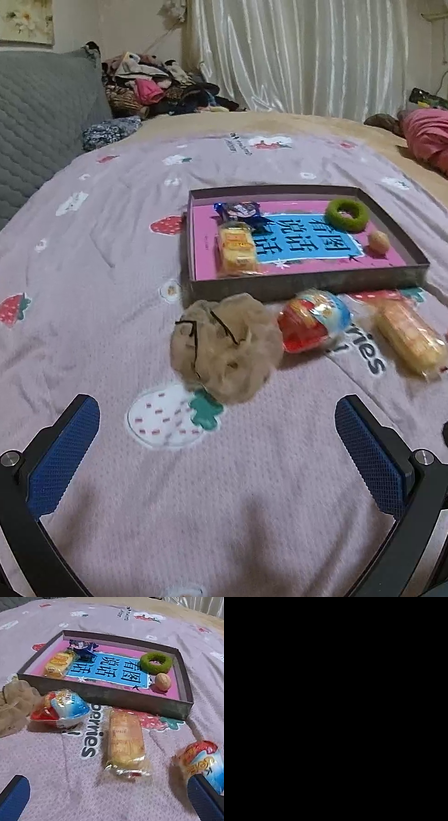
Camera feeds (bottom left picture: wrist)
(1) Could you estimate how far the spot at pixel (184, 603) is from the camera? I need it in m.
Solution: 2.093 metres
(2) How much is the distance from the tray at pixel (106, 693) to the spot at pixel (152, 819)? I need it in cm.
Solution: 19.7 centimetres
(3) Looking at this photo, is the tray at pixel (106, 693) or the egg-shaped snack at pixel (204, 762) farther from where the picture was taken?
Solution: The tray
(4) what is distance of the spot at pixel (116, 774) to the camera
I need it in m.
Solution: 0.198 metres
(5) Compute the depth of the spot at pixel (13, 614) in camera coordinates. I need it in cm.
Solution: 64.9 centimetres
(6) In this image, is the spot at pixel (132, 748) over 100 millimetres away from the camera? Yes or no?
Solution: Yes
